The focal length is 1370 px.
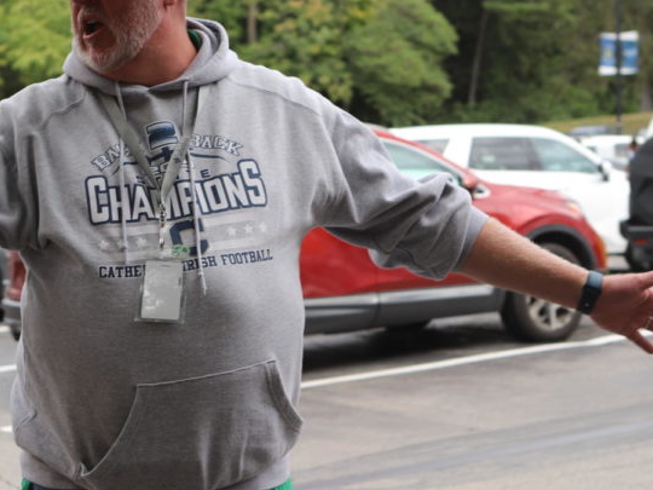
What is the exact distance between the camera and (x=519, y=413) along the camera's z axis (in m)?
8.26

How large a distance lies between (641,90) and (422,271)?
7029cm

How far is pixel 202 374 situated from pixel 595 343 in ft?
29.3

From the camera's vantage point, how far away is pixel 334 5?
48759 mm

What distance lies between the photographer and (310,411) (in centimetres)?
843

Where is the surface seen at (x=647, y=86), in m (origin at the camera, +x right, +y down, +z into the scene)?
(16.27, -8.06, 70.28)

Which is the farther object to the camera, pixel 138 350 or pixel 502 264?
pixel 502 264

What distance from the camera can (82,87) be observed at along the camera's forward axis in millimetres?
2396

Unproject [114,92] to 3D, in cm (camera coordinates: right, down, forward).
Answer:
(-37, -27, 237)

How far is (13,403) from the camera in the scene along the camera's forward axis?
2534 millimetres

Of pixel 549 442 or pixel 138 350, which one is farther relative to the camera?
pixel 549 442

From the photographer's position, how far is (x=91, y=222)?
228 cm

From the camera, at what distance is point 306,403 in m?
8.69

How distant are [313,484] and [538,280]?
4.10 metres

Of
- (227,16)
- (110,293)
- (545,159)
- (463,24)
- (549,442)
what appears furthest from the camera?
(463,24)

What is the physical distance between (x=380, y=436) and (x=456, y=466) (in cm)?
85

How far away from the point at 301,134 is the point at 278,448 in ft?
1.86

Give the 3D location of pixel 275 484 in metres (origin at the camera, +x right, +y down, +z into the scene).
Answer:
(-0.09, 0.43, 2.46)

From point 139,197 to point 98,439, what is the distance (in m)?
0.41

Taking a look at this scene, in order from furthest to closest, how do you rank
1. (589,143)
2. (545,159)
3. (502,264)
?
(589,143) → (545,159) → (502,264)

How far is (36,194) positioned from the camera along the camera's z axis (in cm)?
231

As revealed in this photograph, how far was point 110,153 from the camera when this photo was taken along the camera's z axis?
2.32 m
